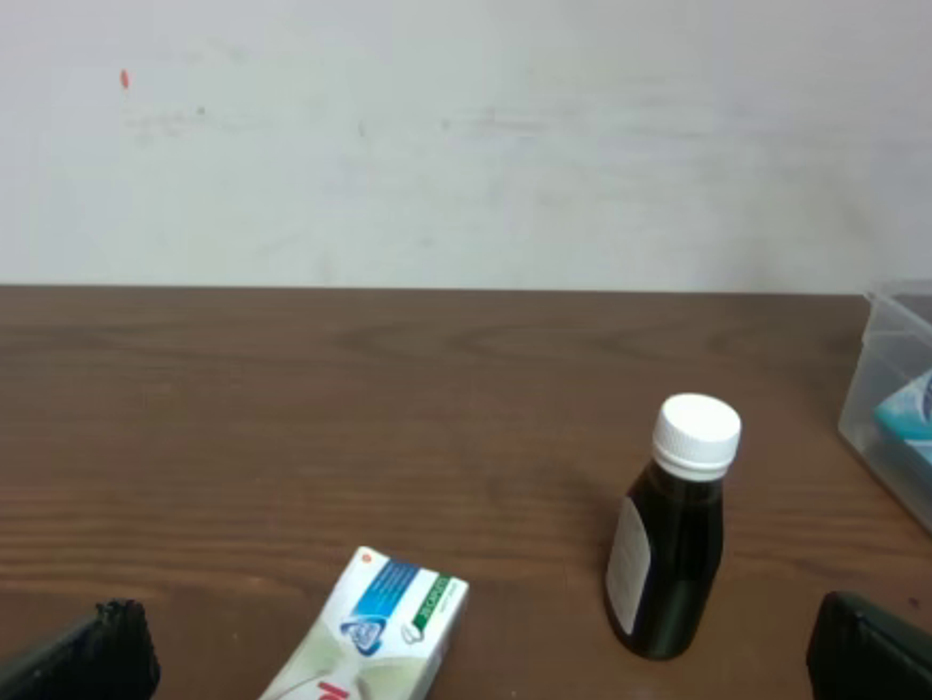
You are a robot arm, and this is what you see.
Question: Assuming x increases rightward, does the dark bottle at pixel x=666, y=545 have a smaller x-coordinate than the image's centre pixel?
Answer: no

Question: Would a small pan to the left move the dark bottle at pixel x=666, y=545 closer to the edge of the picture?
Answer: yes

